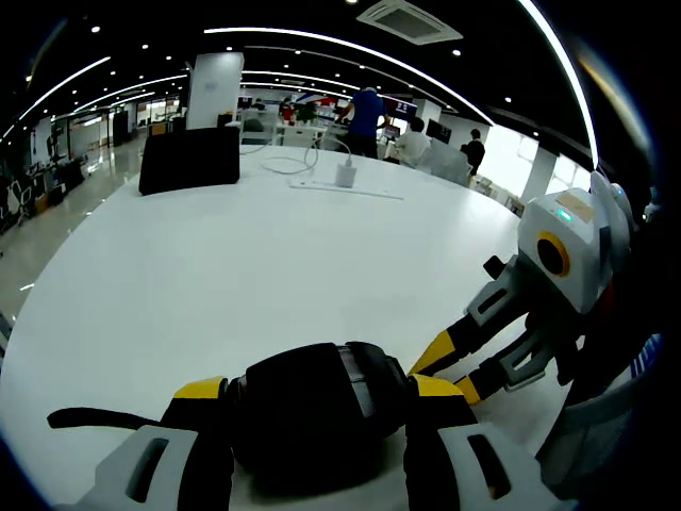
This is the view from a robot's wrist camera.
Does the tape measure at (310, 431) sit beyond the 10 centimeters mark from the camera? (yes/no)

No.

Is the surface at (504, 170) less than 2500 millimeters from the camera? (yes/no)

No.

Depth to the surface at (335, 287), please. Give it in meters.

About 0.235 meters.

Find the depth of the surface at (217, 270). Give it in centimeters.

About 21.9 centimeters.

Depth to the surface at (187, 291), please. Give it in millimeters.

About 189 millimeters.

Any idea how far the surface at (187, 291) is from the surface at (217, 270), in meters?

About 0.041 meters.

